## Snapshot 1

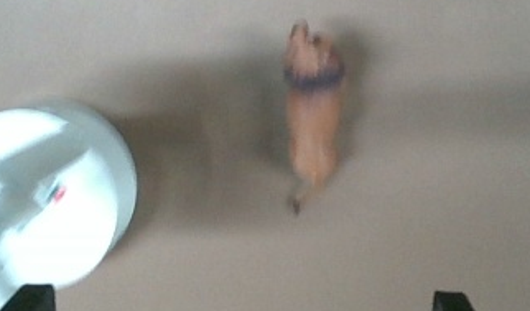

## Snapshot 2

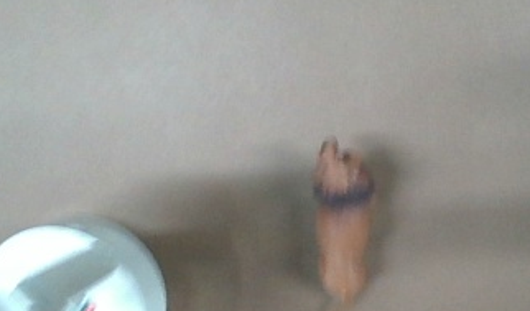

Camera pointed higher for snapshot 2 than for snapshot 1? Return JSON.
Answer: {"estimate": "yes"}
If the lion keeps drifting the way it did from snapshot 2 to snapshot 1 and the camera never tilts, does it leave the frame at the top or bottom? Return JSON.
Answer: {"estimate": "top"}
